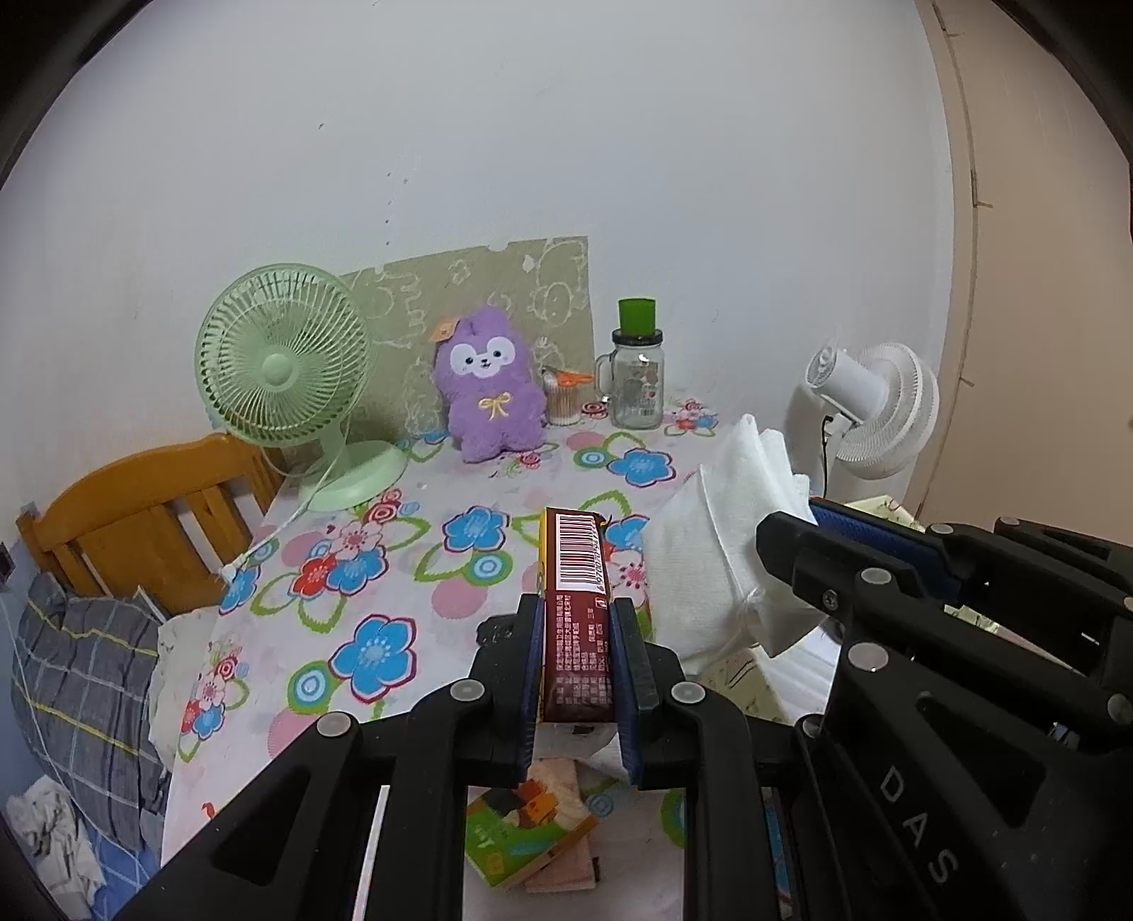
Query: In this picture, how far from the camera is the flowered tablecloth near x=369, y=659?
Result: 32.2 centimetres
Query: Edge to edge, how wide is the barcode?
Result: 1.4 centimetres
